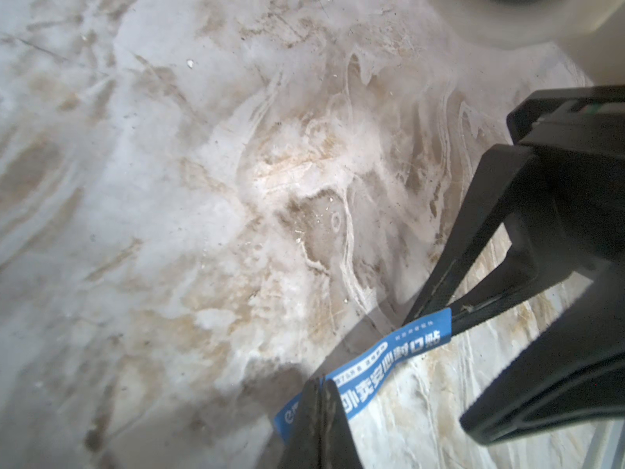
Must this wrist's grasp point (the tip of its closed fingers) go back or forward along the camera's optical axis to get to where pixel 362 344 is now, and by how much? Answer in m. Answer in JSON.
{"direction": "forward", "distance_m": 0.018}

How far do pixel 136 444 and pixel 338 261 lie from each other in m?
0.089

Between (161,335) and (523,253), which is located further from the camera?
(523,253)

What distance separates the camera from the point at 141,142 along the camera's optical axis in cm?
10.4

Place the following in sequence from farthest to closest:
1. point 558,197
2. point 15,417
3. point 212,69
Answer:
point 212,69 → point 558,197 → point 15,417

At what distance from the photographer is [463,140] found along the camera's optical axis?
0.186m

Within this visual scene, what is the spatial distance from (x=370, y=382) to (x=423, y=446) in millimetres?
41

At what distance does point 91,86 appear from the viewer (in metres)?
0.103

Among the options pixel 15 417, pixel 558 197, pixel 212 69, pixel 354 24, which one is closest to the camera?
pixel 15 417

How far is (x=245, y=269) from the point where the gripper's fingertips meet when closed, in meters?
0.051

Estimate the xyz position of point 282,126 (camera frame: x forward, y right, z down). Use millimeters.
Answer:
(130, -15, -49)

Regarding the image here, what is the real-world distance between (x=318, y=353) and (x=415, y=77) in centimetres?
18.3

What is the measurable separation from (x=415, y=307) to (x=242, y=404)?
7.4cm

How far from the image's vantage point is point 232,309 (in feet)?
0.319

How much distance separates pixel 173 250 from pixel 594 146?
0.451 ft

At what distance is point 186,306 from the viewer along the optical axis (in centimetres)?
9.2

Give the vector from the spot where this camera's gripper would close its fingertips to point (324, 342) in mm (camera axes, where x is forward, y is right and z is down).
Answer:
(12, 1, -12)

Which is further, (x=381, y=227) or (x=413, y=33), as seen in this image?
(x=413, y=33)

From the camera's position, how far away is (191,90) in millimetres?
118

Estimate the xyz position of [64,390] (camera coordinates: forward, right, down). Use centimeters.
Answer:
(7.5, -7.0, 4.1)

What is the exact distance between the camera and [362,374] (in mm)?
98

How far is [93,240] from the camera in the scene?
8.9cm

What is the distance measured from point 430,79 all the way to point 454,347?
17.3 centimetres

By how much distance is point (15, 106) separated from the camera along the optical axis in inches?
3.64

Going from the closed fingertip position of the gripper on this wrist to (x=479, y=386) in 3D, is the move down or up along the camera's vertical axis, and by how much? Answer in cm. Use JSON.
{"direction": "down", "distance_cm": 1.9}

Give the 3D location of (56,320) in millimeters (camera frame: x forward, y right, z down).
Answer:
(79, -75, 24)
